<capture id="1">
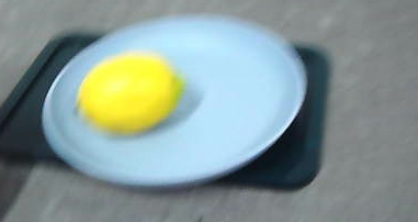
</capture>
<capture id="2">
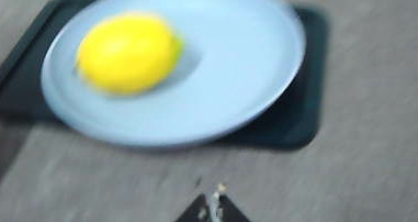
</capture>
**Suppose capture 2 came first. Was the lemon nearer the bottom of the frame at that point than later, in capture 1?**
no

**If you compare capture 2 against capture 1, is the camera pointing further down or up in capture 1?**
up

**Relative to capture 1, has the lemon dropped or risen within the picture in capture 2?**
risen

